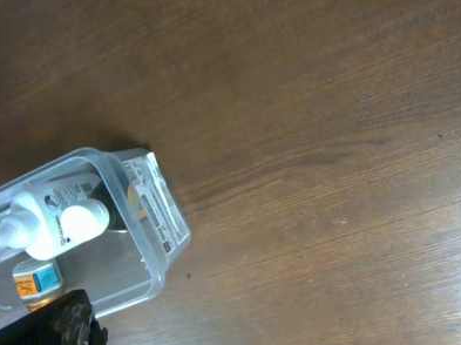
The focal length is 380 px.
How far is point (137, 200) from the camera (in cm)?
31.9
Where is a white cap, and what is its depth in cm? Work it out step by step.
Position in the image: (86, 217)
Edge pixels: (63, 230), (108, 210)
Size in pixels = √((108 − 63)² + (230 − 210)²) = 49 px
Real size ≈ 3.6 cm
Depth = focal length × real size ÷ size in pixels = 380 × 3.6 ÷ 49 = 27.9 cm
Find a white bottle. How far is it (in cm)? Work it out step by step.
Position in the image: (28, 230)
Edge pixels: (25, 191), (42, 259)
Size in pixels = √((42 − 25)² + (259 − 191)²) = 70 px
Real size ≈ 5.9 cm
Depth = focal length × real size ÷ size in pixels = 380 × 5.9 ÷ 70 = 32.0 cm
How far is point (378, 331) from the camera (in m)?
0.39
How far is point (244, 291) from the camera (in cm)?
40.6
